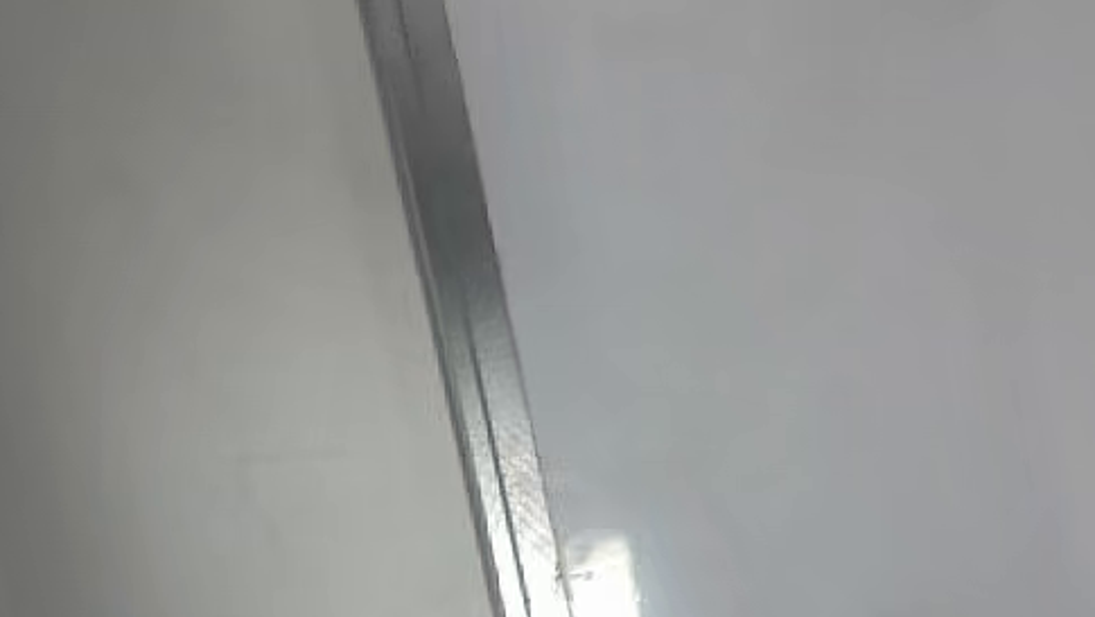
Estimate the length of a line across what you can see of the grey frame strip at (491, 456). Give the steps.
Actual size ≈ 1.6 cm
Edge pixels: (467, 462), (533, 448)
Apparent size = sqrt((533 - 467)^2 + (462 - 448)^2) = 67 px
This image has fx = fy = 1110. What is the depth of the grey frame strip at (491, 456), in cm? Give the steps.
Distance from the camera = focal length * actual size / apparent size = 1110 * 1.6 / 67 = 26.5 cm
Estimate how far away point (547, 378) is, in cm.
27.3
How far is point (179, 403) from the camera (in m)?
0.26
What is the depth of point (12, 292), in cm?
24.8
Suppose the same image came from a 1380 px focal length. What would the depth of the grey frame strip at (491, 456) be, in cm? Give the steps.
Distance from the camera = focal length * actual size / apparent size = 1380 * 1.6 / 67 = 33.0 cm
